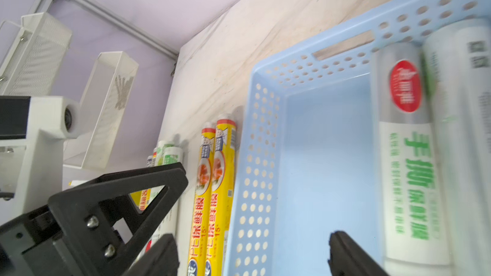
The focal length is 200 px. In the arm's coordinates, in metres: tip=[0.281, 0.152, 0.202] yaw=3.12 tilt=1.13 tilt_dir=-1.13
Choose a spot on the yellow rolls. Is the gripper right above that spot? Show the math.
Yellow rolls: pixel (223, 195)
Going straight down, the gripper lands at: (374, 243)
Offset right in the picture ~ -0.218 m
Offset up in the picture ~ 0.068 m
Picture right, in the arm's axes = (cos(yaw), sin(yaw)) = (cos(3.12), sin(3.12)) = (-1.000, 0.022)
Picture up, in the arm's axes = (-sin(yaw), cos(yaw)) = (-0.022, -1.000)
Move = offset right * picture right + offset up * picture up = -0.218 * (-1.000, 0.022) + 0.068 * (-0.022, -1.000) = (0.217, -0.073) m
Goal = tip + move = (0.281, 0.152) + (0.217, -0.073) = (0.498, 0.079) m
Length of the move = sqrt(0.217**2 + (-0.073)**2) = 0.229 m
Lined up (within 0.02 m)? 0.229 >= 0.02, so no
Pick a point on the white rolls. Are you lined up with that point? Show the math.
White rolls: pixel (404, 169)
Going straight down, the gripper lands at: (374, 243)
Offset right in the picture ~ 0.051 m
Offset up in the picture ~ 0.053 m
Picture right, in the arm's axes = (cos(yaw), sin(yaw)) = (cos(3.12), sin(3.12)) = (-1.000, 0.022)
Picture up, in the arm's axes = (-sin(yaw), cos(yaw)) = (-0.022, -1.000)
Move = offset right * picture right + offset up * picture up = 0.051 * (-1.000, 0.022) + 0.053 * (-0.022, -1.000) = (-0.052, -0.052) m
Goal = tip + move = (0.281, 0.152) + (-0.052, -0.052) = (0.229, 0.100) m
Length of the move = sqrt((-0.052)**2 + (-0.052)**2) = 0.074 m
Lined up (within 0.02 m)? 0.074 >= 0.02, so no
